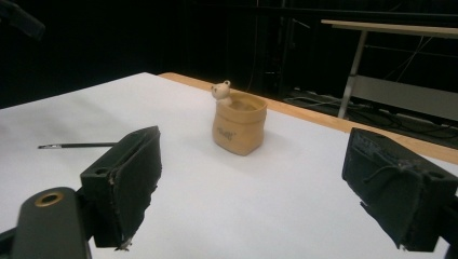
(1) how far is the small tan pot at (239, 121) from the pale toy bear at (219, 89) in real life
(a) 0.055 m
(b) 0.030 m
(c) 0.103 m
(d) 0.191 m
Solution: (a)
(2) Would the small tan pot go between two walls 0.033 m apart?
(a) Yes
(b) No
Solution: (b)
